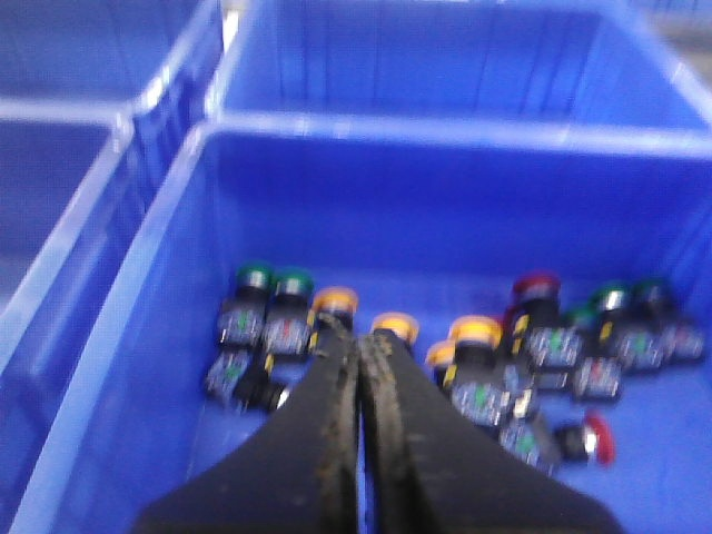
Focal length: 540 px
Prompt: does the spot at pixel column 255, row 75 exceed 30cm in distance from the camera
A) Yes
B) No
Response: A) Yes

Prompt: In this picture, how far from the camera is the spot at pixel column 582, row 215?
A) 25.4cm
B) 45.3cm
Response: B) 45.3cm

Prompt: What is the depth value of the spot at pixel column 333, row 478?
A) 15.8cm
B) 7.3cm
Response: B) 7.3cm

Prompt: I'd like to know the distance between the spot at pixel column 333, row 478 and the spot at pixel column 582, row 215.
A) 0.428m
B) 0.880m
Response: A) 0.428m

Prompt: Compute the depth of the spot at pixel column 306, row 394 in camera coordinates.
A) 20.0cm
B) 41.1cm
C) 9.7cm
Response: C) 9.7cm

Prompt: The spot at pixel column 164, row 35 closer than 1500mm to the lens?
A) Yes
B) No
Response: A) Yes

